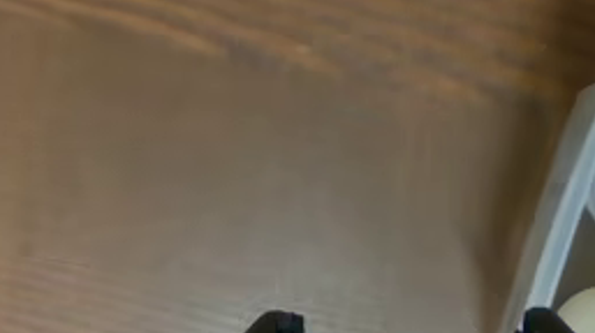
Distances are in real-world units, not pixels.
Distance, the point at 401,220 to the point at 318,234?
0.042 m
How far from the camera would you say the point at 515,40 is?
0.361 m
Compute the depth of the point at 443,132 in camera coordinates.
0.369 m
